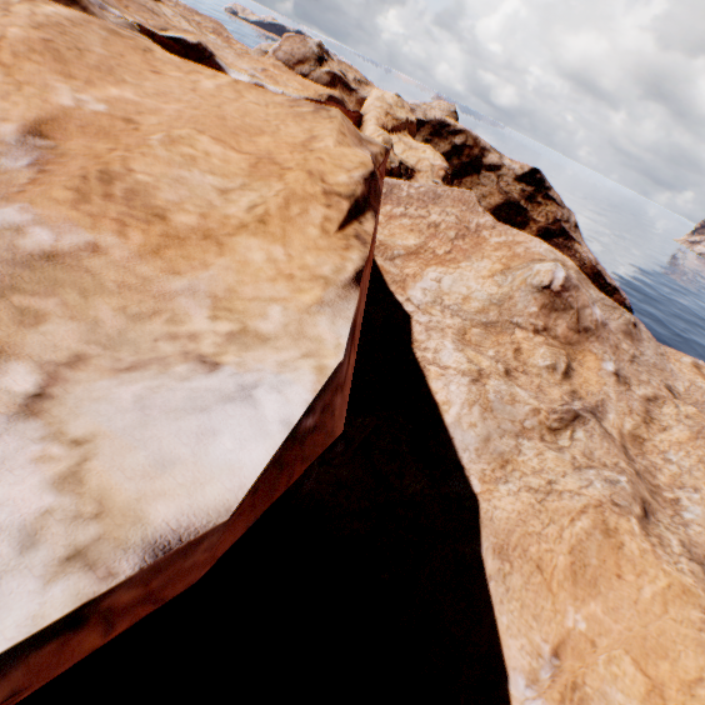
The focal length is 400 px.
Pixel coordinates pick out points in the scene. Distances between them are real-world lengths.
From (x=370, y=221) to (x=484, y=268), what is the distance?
1807 cm

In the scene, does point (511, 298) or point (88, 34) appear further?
point (511, 298)

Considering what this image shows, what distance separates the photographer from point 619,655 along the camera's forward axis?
9.96 meters

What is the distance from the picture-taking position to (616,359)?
19.3 m

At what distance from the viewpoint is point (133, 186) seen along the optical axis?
491cm

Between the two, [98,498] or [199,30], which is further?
[199,30]

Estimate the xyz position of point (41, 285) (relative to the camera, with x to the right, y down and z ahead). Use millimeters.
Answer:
(-2761, -588, 3630)

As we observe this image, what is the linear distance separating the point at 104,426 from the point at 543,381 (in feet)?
59.2

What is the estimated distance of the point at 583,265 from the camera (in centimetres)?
4753

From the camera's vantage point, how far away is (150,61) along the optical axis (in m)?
7.56

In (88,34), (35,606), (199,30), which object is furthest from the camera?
(199,30)

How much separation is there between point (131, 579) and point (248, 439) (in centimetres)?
110

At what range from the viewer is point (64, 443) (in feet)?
8.57

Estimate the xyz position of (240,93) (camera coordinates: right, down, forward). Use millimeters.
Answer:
(-2076, -4825, 7710)

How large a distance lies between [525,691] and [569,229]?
49.7 m

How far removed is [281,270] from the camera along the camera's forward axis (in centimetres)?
482

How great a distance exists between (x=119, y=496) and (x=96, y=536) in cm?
25

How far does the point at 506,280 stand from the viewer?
21.3 metres

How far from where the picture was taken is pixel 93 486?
95.3 inches

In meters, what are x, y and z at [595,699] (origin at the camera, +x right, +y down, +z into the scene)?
(6.06, 8.64, 9.51)

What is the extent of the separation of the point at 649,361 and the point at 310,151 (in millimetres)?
21144

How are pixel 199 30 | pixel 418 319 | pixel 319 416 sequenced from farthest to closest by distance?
pixel 199 30 → pixel 418 319 → pixel 319 416

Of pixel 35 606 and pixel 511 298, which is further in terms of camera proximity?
pixel 511 298
